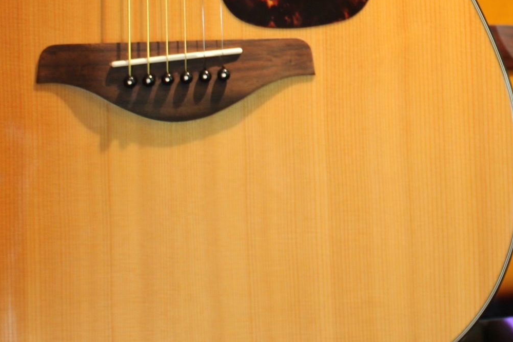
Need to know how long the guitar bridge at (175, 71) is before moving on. 17.5 centimeters.
